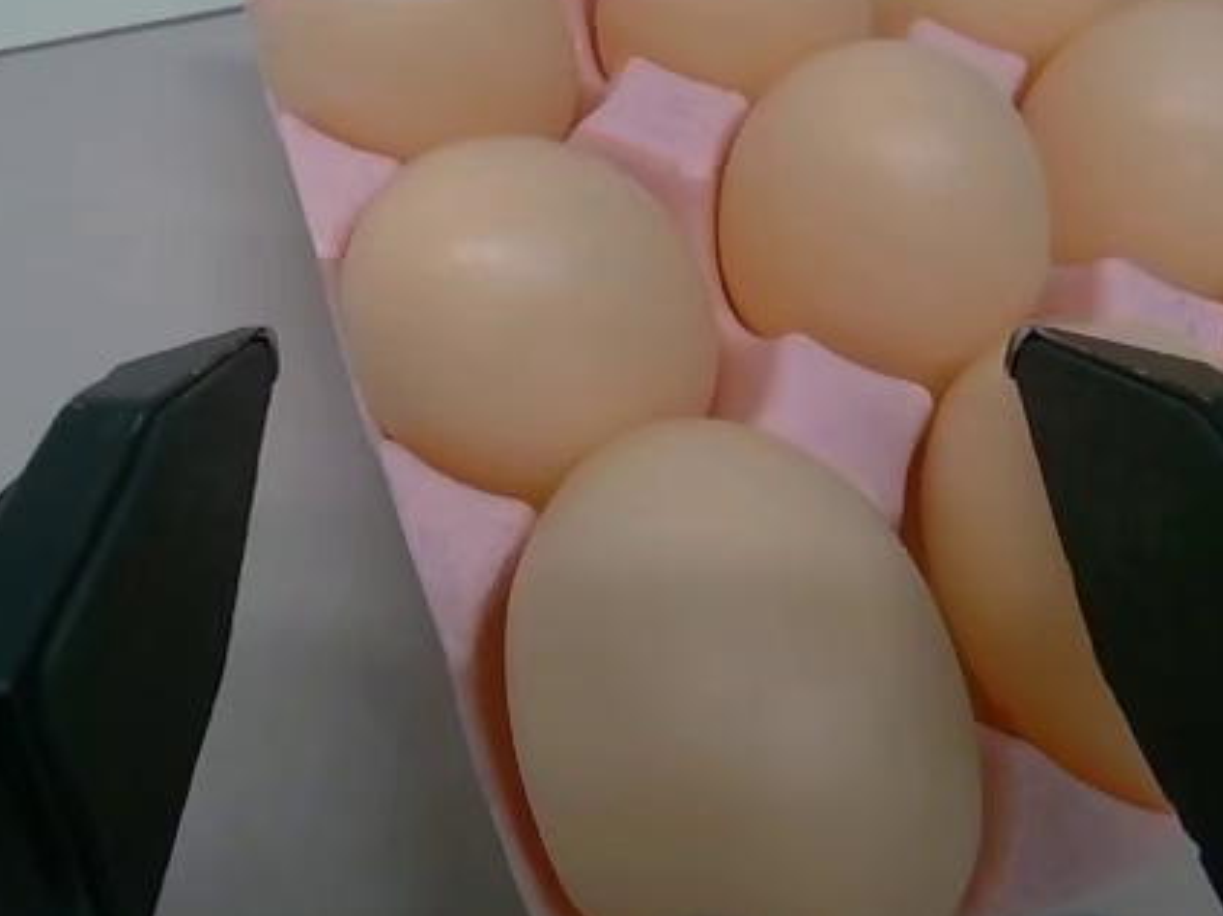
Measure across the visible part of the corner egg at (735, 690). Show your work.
Physical span ≈ 3.7 cm
Endpoints: (512, 718), (955, 663)
Apparent span = √((955 - 512)² + (718 - 663)²) = 446 px
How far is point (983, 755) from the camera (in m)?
0.107
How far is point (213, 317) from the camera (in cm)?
15.0
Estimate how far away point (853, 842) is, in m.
0.083
